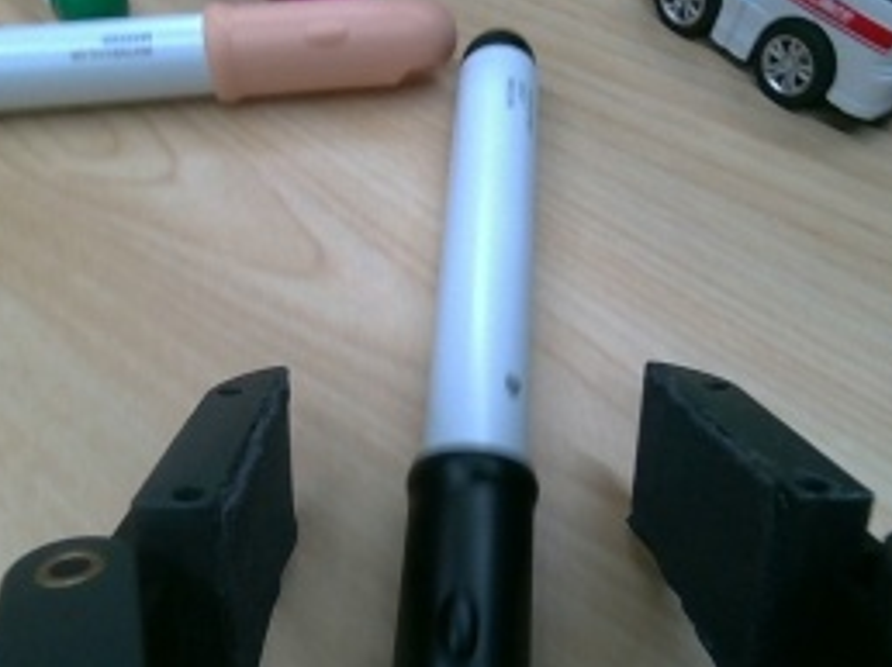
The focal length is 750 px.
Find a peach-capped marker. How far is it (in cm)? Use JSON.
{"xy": [309, 46], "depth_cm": 14.3}
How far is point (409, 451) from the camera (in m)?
0.113
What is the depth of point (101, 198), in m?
0.138
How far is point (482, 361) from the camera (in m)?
0.107
